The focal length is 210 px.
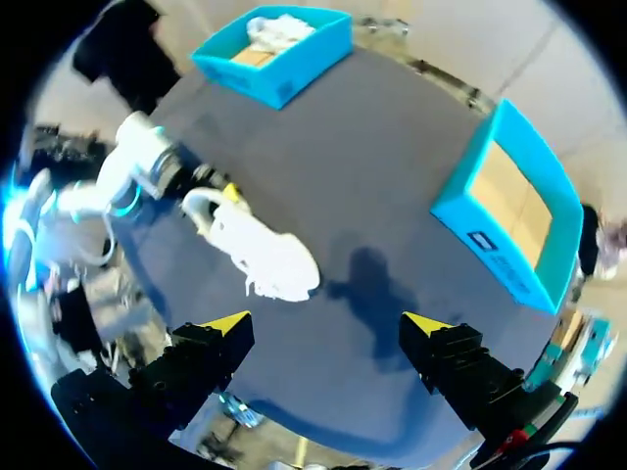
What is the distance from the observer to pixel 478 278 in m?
0.356

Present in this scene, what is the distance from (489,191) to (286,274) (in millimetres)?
468

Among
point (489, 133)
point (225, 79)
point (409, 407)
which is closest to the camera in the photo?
point (489, 133)

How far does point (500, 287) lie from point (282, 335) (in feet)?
1.663

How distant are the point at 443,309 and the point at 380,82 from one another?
55.0cm

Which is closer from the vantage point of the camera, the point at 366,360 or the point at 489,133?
the point at 489,133

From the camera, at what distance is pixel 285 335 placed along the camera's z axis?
391mm

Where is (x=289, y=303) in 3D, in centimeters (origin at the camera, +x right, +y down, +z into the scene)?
(-7.5, 12.4, 39.3)

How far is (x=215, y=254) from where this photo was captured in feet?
1.355

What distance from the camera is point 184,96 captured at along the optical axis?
45.8cm

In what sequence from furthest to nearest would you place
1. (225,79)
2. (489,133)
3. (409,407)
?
(225,79)
(409,407)
(489,133)

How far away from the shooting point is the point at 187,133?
0.442m

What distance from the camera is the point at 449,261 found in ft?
1.199

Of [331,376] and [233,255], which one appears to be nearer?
[233,255]

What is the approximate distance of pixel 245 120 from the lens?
0.421 m

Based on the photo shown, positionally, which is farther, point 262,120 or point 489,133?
point 262,120

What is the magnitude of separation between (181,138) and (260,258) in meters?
0.481

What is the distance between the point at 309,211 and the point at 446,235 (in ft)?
0.921

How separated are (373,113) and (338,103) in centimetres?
8.5

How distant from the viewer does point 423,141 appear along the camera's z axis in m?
0.379

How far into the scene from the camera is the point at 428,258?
0.370m

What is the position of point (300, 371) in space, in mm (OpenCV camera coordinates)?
(-59, 287, 384)

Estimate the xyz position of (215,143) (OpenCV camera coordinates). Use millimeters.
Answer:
(-286, -248, 427)
